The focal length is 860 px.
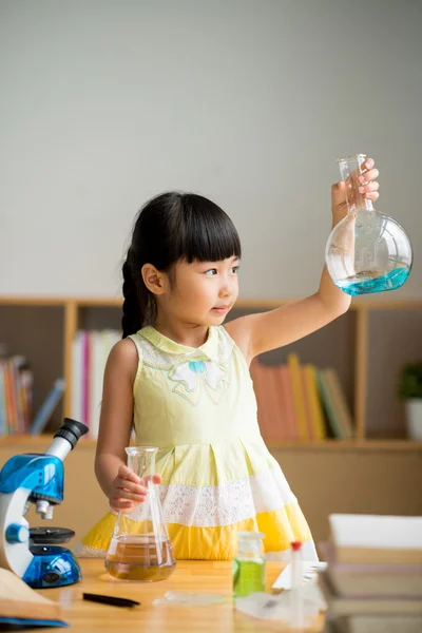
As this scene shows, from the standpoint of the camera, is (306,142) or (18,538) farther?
(306,142)

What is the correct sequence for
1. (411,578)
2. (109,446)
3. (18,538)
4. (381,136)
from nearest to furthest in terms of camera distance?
(411,578)
(18,538)
(109,446)
(381,136)

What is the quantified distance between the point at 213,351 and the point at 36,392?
5.90 feet

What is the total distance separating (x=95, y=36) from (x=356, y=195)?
220 cm

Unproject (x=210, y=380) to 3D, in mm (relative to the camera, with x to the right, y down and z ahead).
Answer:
(-1, 111, 1495)

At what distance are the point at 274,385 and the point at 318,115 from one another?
103 centimetres

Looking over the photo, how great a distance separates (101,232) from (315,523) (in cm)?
130

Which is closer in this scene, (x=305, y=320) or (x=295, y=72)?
(x=305, y=320)

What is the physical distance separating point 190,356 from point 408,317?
1.86 metres

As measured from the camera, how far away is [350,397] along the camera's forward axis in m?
3.15

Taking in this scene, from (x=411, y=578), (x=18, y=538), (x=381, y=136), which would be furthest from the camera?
(x=381, y=136)

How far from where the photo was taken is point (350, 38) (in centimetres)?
317

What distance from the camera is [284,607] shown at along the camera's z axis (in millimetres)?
959

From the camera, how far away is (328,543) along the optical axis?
0.88 metres

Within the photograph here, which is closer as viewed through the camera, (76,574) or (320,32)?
(76,574)

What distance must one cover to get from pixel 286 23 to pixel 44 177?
106 cm

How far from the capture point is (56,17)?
10.5ft

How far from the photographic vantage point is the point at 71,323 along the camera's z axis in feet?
9.68

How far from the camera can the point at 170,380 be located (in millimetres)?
1469

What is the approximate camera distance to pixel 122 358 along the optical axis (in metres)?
1.48

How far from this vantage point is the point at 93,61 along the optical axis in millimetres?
3207

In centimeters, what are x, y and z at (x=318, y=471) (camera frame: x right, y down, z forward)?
(35, 51, 285)

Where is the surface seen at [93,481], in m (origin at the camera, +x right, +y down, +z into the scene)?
(-0.39, 0.55, 2.85)
